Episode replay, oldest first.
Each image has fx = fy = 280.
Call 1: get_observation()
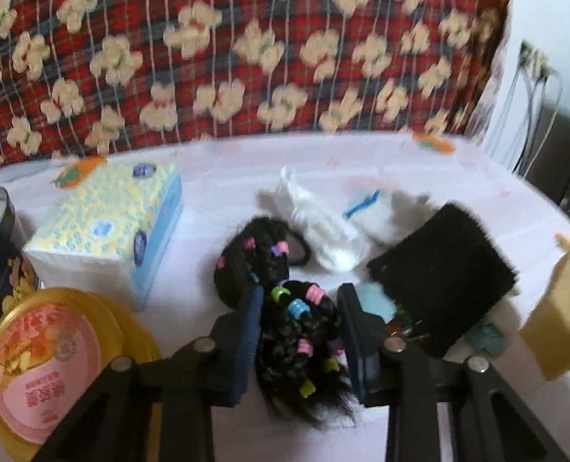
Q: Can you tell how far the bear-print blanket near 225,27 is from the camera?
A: 11.3 inches.
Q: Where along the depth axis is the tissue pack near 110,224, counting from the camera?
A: Maybe 6.2 inches.
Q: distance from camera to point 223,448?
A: Roughly 4.3 inches from the viewpoint.
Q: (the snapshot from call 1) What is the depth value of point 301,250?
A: I'd estimate 8.1 inches.
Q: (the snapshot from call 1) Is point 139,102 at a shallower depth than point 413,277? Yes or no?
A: No.
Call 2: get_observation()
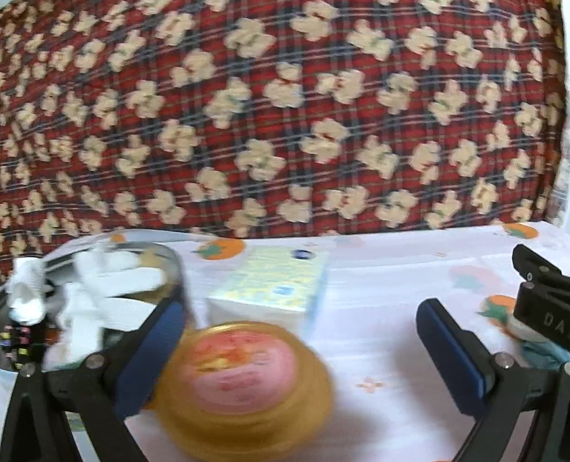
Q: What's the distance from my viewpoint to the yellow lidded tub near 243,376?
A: Approximately 6.1 inches.
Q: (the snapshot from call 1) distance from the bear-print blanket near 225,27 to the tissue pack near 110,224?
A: 11.5 inches
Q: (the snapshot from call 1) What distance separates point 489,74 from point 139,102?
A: Around 25.0 inches.
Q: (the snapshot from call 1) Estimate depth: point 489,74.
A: It's 15.3 inches away.
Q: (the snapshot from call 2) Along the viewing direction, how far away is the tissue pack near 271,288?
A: Its depth is about 9.7 inches.
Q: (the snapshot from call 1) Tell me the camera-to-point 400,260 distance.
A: Somewhere near 7.3 inches.
